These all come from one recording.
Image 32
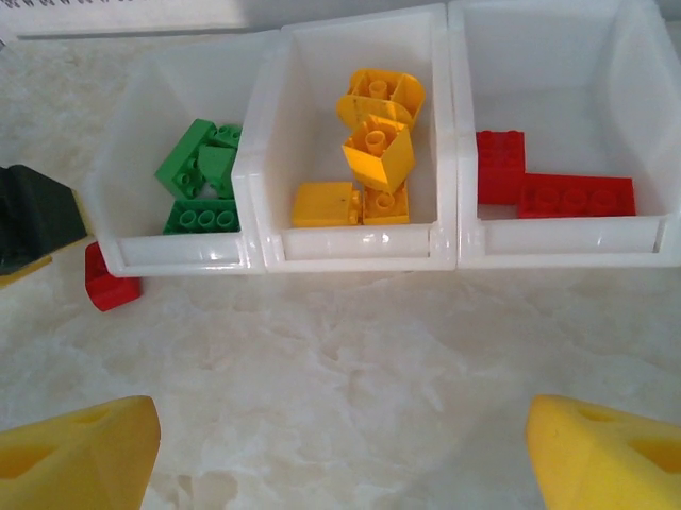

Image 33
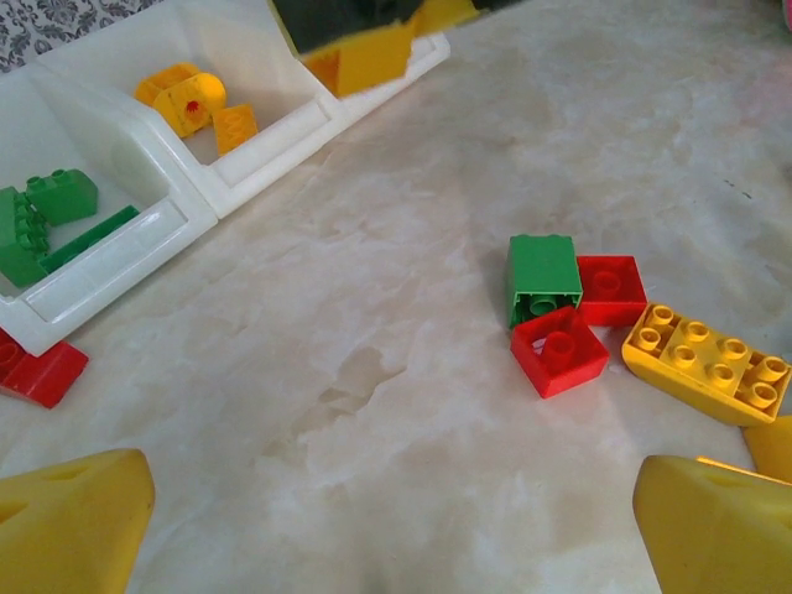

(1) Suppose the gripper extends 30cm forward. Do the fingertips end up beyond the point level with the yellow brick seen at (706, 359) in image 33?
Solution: yes
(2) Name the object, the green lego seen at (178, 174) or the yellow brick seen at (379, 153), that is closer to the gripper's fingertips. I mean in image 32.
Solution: the yellow brick
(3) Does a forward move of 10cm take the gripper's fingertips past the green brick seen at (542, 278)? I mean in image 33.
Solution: no
